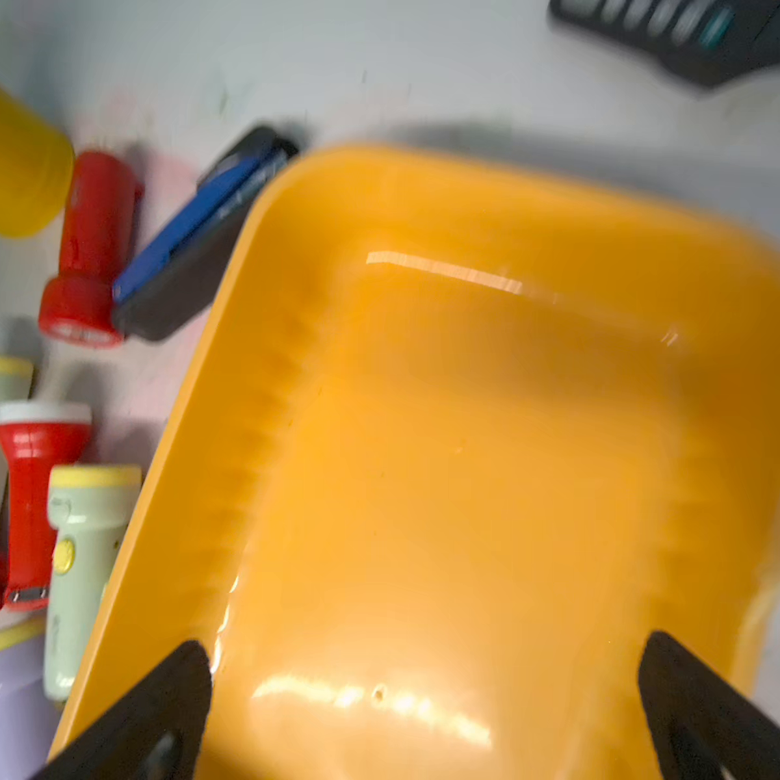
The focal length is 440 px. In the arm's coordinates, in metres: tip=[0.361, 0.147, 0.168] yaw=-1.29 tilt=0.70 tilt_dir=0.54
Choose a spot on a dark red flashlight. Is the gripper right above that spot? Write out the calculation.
Dark red flashlight: pixel (106, 190)
Spot straight below the gripper: (474, 564)
Offset right in the picture ≈ -0.247 m
Offset up in the picture ≈ 0.226 m
Picture right, in the arm's axes = (cos(yaw), sin(yaw)) = (cos(-1.29), sin(-1.29)) = (0.277, -0.961)
Picture up, in the arm's axes = (-sin(yaw), cos(yaw)) = (0.961, 0.277)
Move = offset right * picture right + offset up * picture up = -0.247 * (0.277, -0.961) + 0.226 * (0.961, 0.277) = (0.149, 0.300) m
New position = tip + move = (0.361, 0.147) + (0.149, 0.300) = (0.510, 0.447) m
Distance to move = sqrt(0.149^2 + 0.300^2) = 0.335 m
Lined up (within 0.02 m)? 0.335 >= 0.02, so no
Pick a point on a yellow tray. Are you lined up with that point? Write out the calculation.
Yellow tray: pixel (479, 467)
Spot straight below the gripper: (474, 564)
Offset right in the picture ≈ 0.005 m
Offset up in the picture ≈ 0.049 m
Picture right, in the arm's axes = (cos(yaw), sin(yaw)) = (cos(-1.29), sin(-1.29)) = (0.277, -0.961)
Picture up, in the arm's axes = (-sin(yaw), cos(yaw)) = (0.961, 0.277)
Move = offset right * picture right + offset up * picture up = 0.005 * (0.277, -0.961) + 0.049 * (0.961, 0.277) = (0.048, 0.009) m
New position = tip + move = (0.361, 0.147) + (0.048, 0.009) = (0.409, 0.156) m
Distance to move = sqrt(0.048^2 + 0.009^2) = 0.049 m
Lined up (within 0.02 m)? 0.049 >= 0.02, so no
